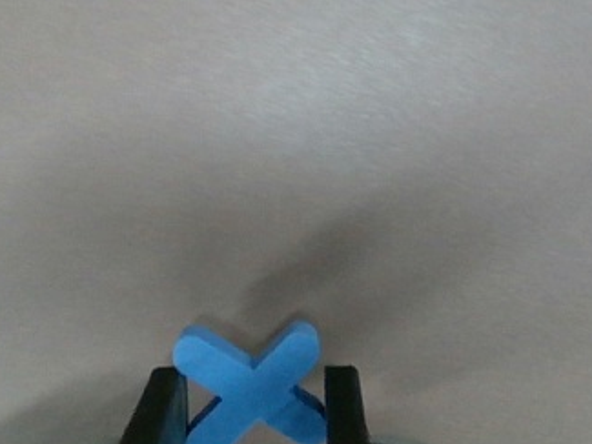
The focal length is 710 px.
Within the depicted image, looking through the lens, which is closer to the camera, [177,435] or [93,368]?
[177,435]

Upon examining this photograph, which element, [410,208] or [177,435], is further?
[410,208]

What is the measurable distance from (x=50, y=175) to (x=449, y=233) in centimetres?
9.8

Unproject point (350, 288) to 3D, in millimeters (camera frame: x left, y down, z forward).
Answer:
(-13, 16, 175)

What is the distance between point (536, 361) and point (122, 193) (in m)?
0.11

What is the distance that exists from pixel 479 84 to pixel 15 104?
0.11m

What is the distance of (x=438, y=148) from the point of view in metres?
0.17

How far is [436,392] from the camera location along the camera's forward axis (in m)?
0.18

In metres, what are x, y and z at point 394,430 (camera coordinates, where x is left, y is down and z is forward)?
(-0.024, 0.051, 0.179)

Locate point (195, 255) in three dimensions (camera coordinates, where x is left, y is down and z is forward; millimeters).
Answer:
(24, 8, 174)

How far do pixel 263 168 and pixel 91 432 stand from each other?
0.08 metres

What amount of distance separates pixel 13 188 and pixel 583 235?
140 mm

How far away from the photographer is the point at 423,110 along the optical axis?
170 millimetres

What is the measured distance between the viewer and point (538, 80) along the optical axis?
0.557ft

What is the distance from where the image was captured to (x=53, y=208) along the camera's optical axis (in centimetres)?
17.3

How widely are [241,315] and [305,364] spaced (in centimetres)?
2.0

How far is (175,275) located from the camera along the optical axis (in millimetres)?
174

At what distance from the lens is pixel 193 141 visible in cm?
17.1

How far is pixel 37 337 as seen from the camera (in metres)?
0.18

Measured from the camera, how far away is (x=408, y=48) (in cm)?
16.9
